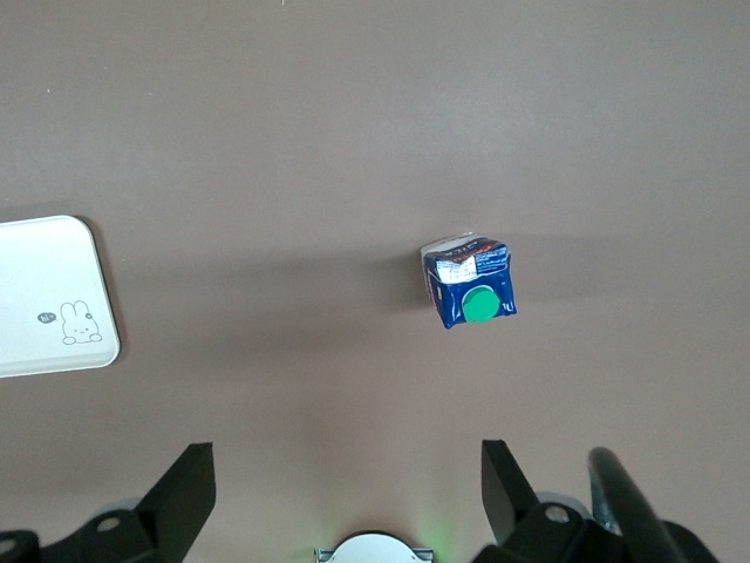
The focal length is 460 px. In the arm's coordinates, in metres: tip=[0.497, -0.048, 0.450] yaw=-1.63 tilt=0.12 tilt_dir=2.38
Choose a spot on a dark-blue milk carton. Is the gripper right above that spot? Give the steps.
Dark-blue milk carton: pixel (464, 266)
Going straight down, the gripper lands at: (392, 257)
Error right in the picture ≈ 0.071 m
Error up in the picture ≈ 0.022 m
Picture right, in the arm's axes = (cos(yaw), sin(yaw)) = (cos(-1.63), sin(-1.63)) = (-0.059, -0.998)
Picture up, in the arm's axes = (-sin(yaw), cos(yaw)) = (0.998, -0.059)
Move = error right × picture right + error up × picture up = 0.071 × (-0.059, -0.998) + 0.022 × (0.998, -0.059) = (0.018, -0.072) m
Goal = tip + move = (0.497, -0.048) + (0.018, -0.072) = (0.515, -0.120) m
Length of the move = √(0.018² + (-0.072)²) = 0.074 m
Lined up (within 0.02 m)? 0.074 ≥ 0.02, so no
